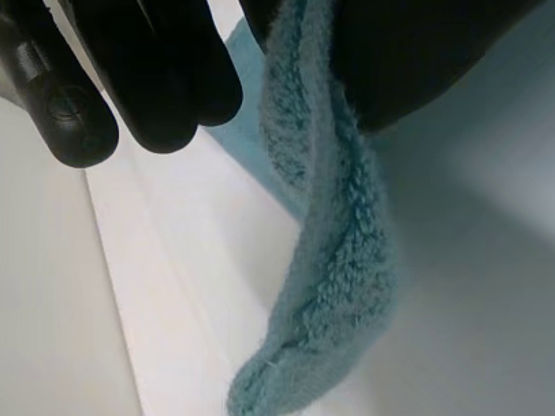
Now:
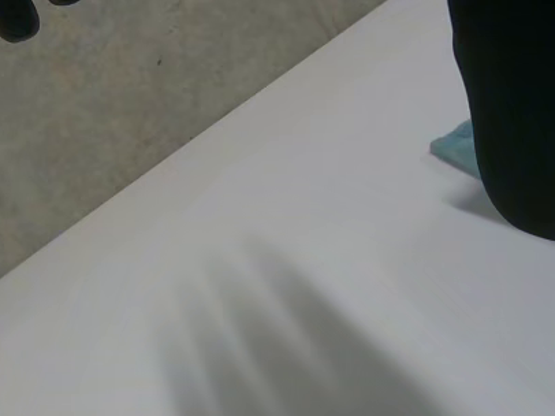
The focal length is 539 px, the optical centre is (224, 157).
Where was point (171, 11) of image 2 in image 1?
out of view
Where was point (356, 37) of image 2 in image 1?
out of view
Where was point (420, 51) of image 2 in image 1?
out of view
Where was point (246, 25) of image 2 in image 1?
out of view
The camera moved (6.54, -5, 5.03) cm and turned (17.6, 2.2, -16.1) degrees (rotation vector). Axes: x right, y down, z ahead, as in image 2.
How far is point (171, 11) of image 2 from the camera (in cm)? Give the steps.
Match in image 1: out of view, so can't triangulate
Estimated depth ≈ 62.6 cm
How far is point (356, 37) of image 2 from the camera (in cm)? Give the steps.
Match in image 1: out of view, so can't triangulate
Estimated depth ≈ 63.5 cm
